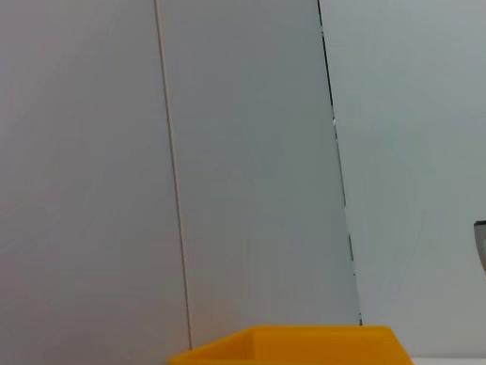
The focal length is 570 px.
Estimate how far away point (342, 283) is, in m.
0.965
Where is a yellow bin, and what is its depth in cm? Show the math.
Pixel: (341, 354)
Opposite edges: (173, 357), (409, 357)
Apparent size = 409 - 173 = 236 px
Real size ~ 24.3 cm
Distance = focal length * real size / apparent size = 570 * 24.3 / 236 = 58.7 cm
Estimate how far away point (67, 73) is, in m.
0.546
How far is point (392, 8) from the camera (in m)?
0.964
